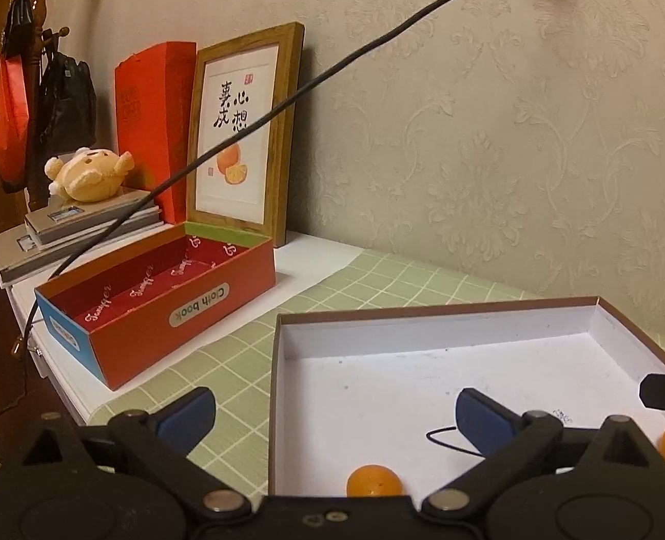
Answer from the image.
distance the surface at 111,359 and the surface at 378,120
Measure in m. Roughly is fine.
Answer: 0.44 metres.
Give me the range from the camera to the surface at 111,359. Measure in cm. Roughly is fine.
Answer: 28 centimetres.
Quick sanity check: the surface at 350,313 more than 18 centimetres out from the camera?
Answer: Yes.
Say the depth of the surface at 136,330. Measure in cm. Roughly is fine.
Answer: 30 centimetres.
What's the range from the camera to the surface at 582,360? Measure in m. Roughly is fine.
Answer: 0.31 metres.
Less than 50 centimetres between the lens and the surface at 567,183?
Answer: Yes.
